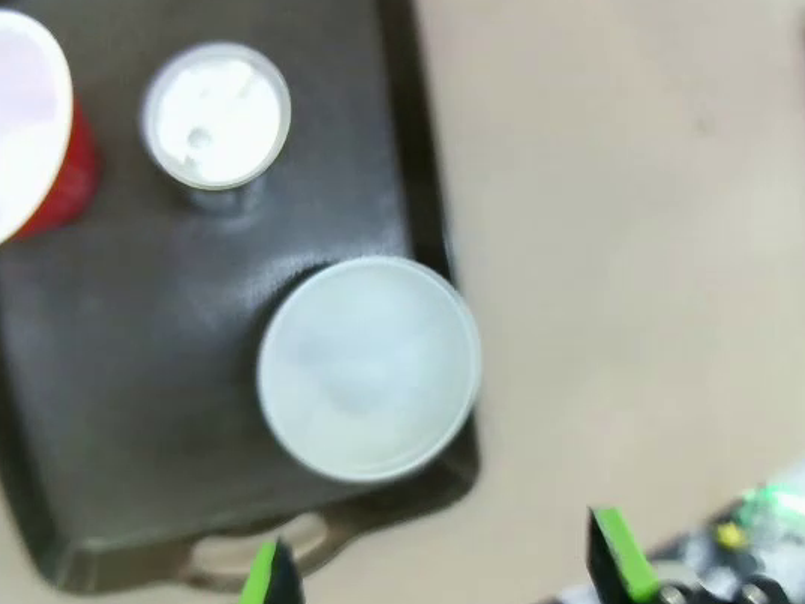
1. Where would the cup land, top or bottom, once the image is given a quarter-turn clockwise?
top
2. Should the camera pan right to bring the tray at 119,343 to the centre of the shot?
no
